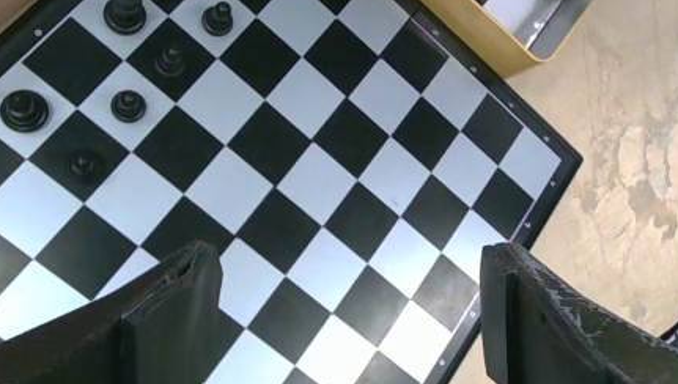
How much distance separates the camera from point column 346, row 2?
Answer:
370 mm.
How much distance separates the camera from point column 339, row 194?
Answer:
360 mm.
How much distance separates the camera from point column 408, row 51?
Answer:
380 mm.
How much distance separates the camera from point column 123, row 161?
Answer:
326 mm.
How much distance separates the camera from point column 499, row 118?
Answer:
397 mm.
